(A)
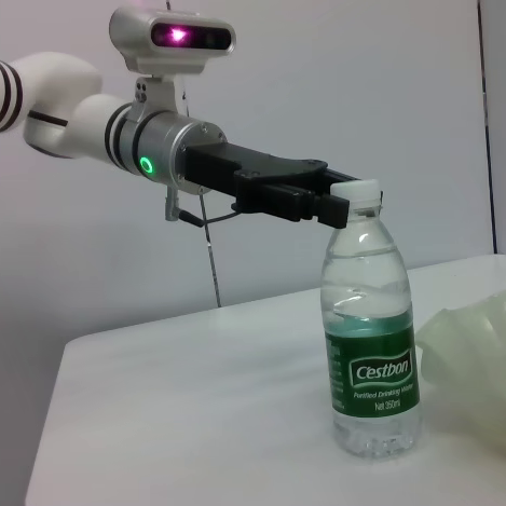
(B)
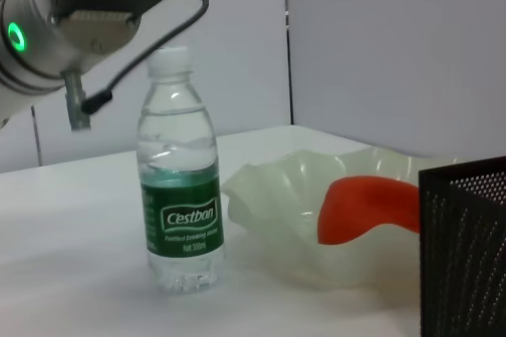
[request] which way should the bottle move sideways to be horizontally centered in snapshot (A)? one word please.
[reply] Left.
